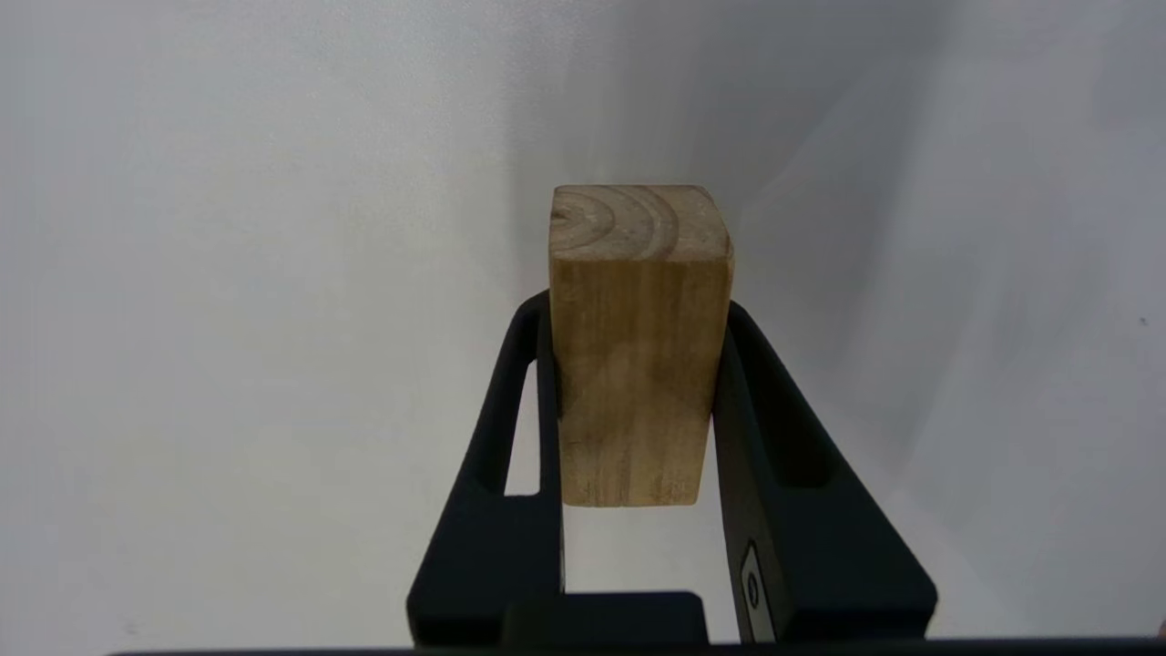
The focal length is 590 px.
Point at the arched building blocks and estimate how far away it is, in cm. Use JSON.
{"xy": [639, 346], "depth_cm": 10.2}
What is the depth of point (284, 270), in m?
0.154
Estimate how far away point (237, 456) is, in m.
0.198
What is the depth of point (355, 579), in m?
0.232
